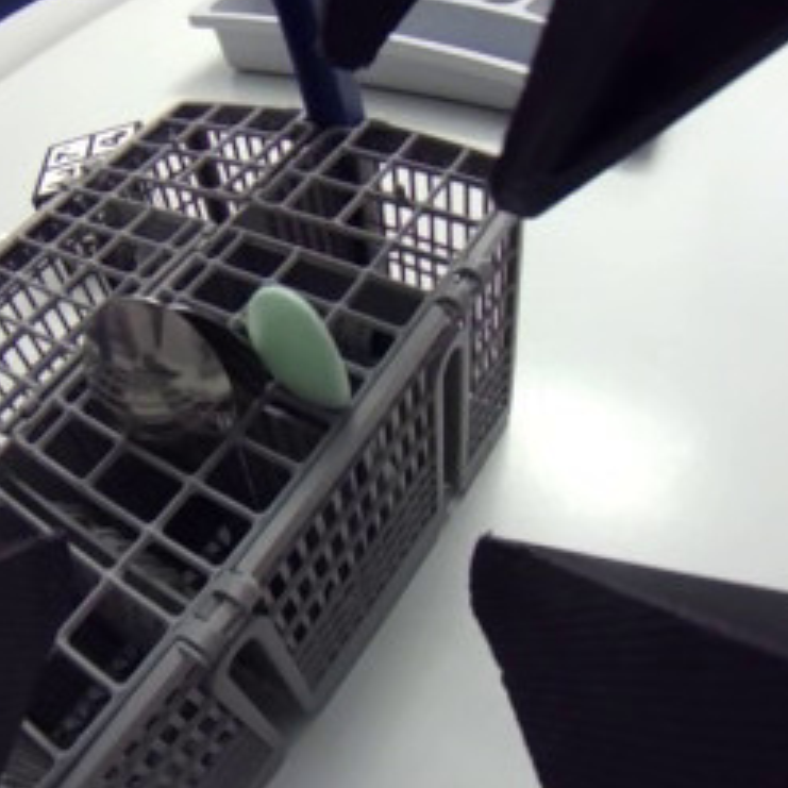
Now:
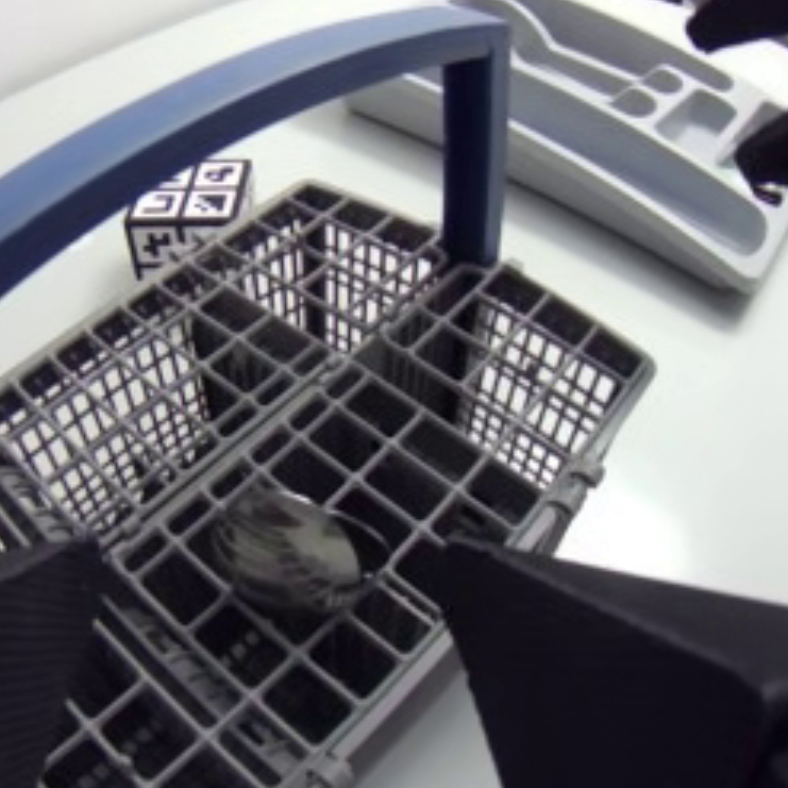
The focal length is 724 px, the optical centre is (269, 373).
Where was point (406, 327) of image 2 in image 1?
[279, 188]
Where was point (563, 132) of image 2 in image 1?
[436, 32]
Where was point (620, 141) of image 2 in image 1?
[491, 28]
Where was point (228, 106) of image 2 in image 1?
out of view
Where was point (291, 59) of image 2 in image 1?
out of view
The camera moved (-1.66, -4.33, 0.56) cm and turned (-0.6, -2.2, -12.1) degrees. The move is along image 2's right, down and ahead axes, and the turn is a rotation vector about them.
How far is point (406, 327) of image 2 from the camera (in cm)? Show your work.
Same point in image 1: (279, 188)
Lens distortion: small
Without the rotation = (279, 188) rotated by (0.6, 2.2, 12.1) degrees = (346, 189)
Parallax in y = 189 - 327 = -138 px
Pixels from centre = 189 - 373 = -184 px
Depth = (focal length · move down - pixels from centre · move ahead) / parallax = (724 · (-4.33) - (-184) · 0.56) / (-138) = (-3134.92 - (-103.04)) / (-138) = -3031.88 / (-138) = 22.0 cm
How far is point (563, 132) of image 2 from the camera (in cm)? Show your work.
Same point in image 1: (436, 32)
Lens distortion: too large to triangulate
Depth ≈ 47.9 cm
